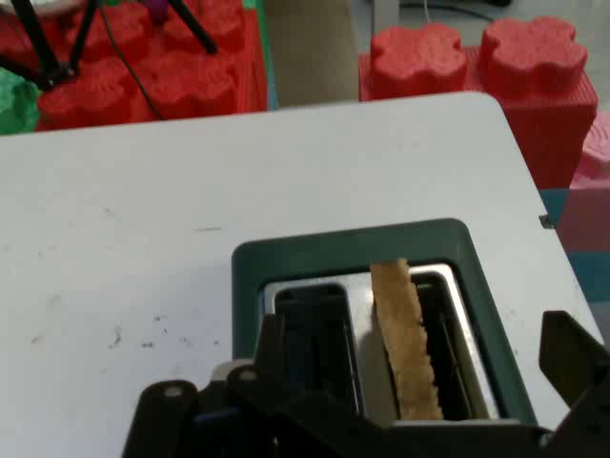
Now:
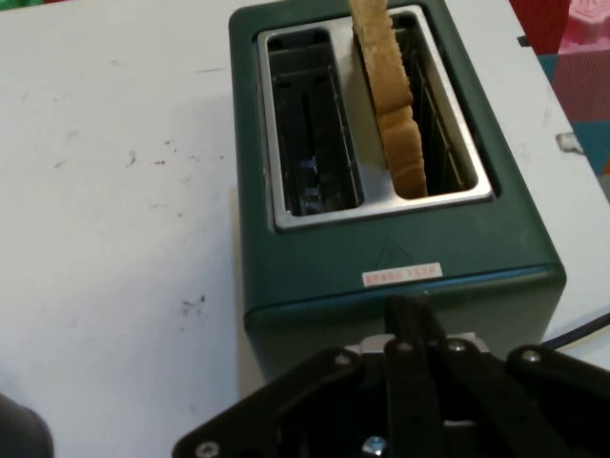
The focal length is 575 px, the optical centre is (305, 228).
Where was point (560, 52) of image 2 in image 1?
[572, 187]
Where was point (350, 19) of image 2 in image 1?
[369, 280]
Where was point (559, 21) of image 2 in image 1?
[571, 157]
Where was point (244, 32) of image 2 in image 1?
[249, 277]
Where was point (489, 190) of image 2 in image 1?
out of view
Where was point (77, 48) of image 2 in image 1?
[70, 191]
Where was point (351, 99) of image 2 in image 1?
[372, 400]
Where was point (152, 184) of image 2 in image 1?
[136, 373]
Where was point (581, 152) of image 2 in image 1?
out of view
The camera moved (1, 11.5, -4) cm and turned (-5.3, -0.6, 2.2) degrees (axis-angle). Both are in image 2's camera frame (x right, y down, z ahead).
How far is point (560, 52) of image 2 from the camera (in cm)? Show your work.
In image 1: (572, 187)
Lens distortion: small
With the camera's turn undone = (572, 187) rotated by (5.3, 0.6, -2.2) degrees = (580, 122)
Shift in y = 122 - 52 = 70 px
Pixels from centre = 122 - 228 = -106 px
Depth = (focal length * move down - pixels from centre * move ahead) / shift = (575 * 11.5 - (-106) * (-4)) / 70 = (6612.5 - 424) / 70 = 6188.5 / 70 = 88.4 cm
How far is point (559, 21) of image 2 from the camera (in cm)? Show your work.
In image 1: (571, 157)
Lens distortion: small
With the camera's turn undone = (571, 157) rotated by (5.3, 0.6, -2.2) degrees = (579, 91)
Shift in y = 91 - 21 = 70 px
Pixels from centre = 91 - 228 = -137 px
Depth = (focal length * move down - pixels from centre * move ahead) / shift = (575 * 11.5 - (-137) * (-4)) / 70 = (6612.5 - 548) / 70 = 6064.5 / 70 = 86.6 cm
